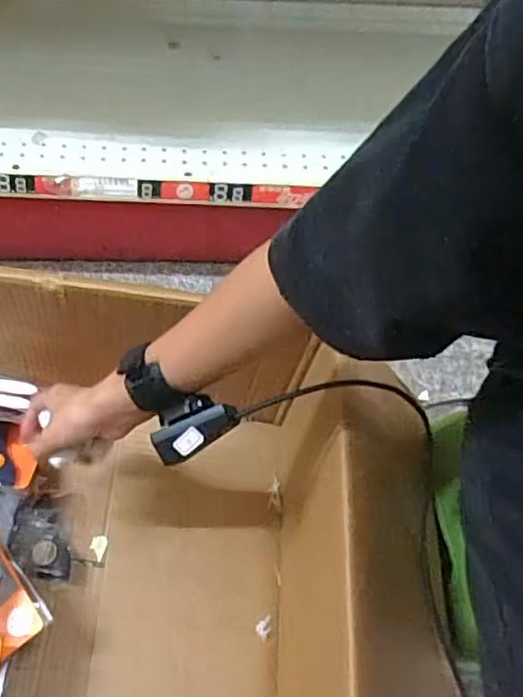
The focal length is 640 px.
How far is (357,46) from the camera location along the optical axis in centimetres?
98.7

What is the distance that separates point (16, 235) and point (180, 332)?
47.2 cm

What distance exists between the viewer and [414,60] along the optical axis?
101.5 cm

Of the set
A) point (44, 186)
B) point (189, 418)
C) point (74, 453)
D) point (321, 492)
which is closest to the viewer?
point (189, 418)

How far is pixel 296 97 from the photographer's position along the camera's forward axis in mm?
1001

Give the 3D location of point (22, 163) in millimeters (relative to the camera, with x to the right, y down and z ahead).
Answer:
(-286, -217, 732)

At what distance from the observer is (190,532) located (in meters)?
0.73

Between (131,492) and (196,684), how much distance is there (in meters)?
0.22

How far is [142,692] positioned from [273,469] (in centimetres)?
28.9

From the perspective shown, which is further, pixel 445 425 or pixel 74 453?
pixel 445 425

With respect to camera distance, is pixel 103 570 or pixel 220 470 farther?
pixel 220 470

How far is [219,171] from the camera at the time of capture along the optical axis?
2.562ft

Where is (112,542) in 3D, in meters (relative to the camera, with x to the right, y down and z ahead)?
(-0.173, 0.225, 0.706)

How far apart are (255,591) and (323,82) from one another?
73.0 centimetres

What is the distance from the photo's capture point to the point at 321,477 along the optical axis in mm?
644

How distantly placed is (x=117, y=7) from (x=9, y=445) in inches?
25.76

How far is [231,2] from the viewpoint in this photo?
944 mm

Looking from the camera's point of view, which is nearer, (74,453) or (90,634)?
(74,453)

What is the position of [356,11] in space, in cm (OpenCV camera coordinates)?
(12.8, -48.6, 99.3)

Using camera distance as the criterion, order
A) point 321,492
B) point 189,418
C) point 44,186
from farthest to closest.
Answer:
point 44,186
point 321,492
point 189,418

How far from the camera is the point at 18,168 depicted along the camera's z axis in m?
0.73

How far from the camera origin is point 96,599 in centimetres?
67.5

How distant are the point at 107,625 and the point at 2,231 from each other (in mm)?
514
